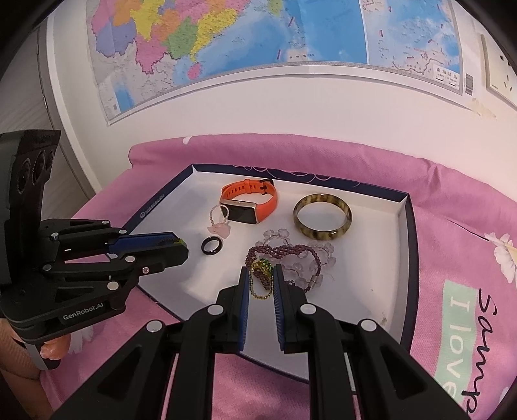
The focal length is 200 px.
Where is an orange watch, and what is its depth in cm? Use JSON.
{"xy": [245, 212], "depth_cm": 20.2}
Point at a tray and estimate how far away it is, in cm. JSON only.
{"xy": [374, 273], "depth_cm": 14.5}
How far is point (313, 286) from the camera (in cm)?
14.5
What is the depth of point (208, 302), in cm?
15.4
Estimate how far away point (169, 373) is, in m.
0.057
